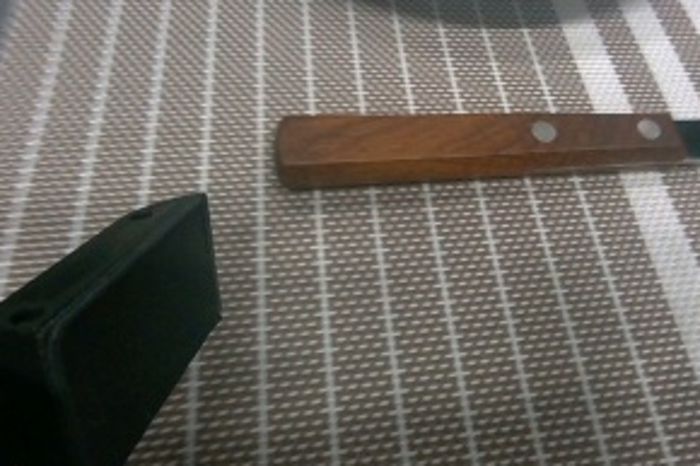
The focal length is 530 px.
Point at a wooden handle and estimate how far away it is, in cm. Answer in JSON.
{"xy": [336, 150], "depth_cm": 11.9}
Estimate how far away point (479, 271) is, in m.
0.118
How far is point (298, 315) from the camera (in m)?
0.108
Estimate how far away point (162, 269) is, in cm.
7.1
